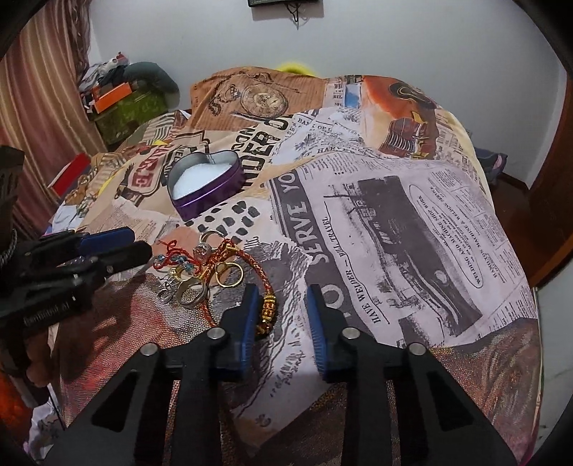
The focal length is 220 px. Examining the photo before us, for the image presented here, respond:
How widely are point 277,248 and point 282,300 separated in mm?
42

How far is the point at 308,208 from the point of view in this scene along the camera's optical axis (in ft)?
0.59

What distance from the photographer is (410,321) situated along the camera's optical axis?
0.364 feet

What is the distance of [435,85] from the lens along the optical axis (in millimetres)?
824

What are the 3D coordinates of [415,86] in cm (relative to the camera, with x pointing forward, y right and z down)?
(89.4, 80.6, -89.0)

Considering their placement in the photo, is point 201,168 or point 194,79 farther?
point 194,79

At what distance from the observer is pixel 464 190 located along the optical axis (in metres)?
0.20

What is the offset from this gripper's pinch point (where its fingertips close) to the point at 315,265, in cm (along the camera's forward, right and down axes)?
(1.2, 2.2, -1.8)

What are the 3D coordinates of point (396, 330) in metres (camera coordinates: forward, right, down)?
(0.106, 0.067, 0.054)

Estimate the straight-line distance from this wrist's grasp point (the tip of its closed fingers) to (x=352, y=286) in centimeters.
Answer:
4.5

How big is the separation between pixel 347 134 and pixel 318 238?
26.2 centimetres

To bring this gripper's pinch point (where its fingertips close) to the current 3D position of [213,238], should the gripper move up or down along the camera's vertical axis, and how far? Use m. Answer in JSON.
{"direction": "up", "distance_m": 0.035}

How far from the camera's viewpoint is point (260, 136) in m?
0.32

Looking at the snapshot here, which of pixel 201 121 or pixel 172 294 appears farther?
pixel 201 121

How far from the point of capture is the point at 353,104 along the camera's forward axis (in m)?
0.52

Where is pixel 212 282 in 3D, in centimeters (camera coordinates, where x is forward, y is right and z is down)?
(14.0, -4.4, 3.0)

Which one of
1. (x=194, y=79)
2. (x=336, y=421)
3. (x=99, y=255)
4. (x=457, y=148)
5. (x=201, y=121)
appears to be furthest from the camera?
(x=194, y=79)

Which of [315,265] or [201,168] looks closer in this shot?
[315,265]

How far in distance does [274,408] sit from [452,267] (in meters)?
0.17

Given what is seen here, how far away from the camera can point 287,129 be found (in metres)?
0.34

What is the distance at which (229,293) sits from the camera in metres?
0.13

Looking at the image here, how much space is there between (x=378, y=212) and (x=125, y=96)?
5.327 feet

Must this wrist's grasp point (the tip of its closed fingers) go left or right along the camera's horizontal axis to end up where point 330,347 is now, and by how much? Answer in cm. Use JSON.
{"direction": "right", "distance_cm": 1.7}

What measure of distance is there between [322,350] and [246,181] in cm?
23.4

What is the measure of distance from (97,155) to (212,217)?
40.68 inches

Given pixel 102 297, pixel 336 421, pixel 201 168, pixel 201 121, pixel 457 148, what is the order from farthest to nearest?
pixel 201 121, pixel 457 148, pixel 201 168, pixel 102 297, pixel 336 421

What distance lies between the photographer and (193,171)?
0.27 meters
